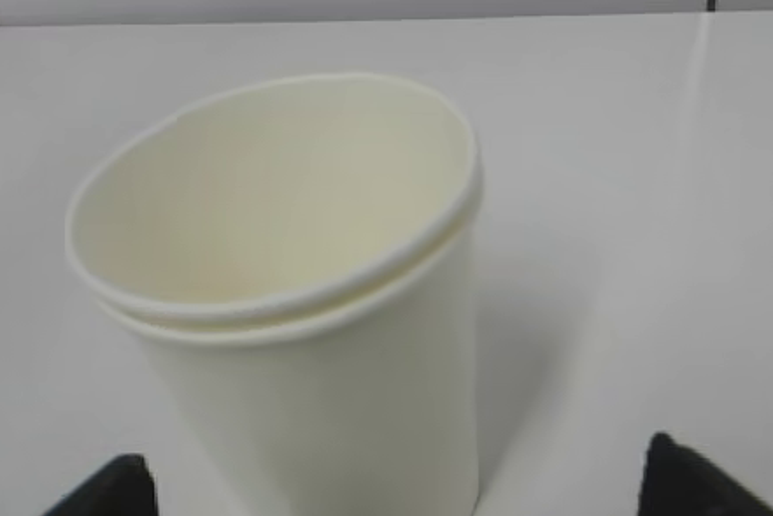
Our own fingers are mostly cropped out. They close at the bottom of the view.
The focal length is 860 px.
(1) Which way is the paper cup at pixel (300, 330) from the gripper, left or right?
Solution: left
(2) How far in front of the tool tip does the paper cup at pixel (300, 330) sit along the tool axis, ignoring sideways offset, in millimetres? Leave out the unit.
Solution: 18
